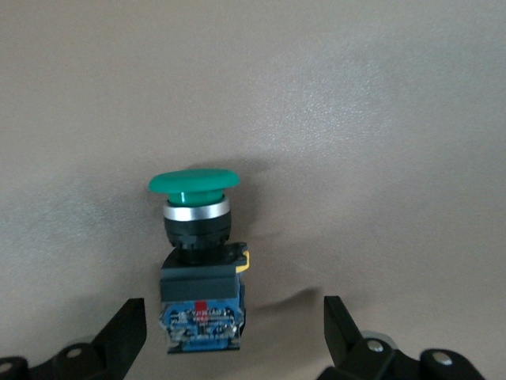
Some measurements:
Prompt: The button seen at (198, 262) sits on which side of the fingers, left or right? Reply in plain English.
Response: That's left.

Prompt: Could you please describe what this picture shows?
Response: A green mushroom-head push button with a black and blue switch body lies on a plain greyish surface, with two black gripper fingers at the lower edge of the view.

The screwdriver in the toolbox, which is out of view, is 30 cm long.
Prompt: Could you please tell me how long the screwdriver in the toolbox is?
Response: 30 cm

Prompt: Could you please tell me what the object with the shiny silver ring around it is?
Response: A push button

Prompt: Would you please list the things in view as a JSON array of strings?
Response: ["green push button with switch body", "left black gripper finger", "right black gripper finger", "plain greyish surface"]

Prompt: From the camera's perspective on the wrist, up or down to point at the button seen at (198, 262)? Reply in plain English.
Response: Should be up.

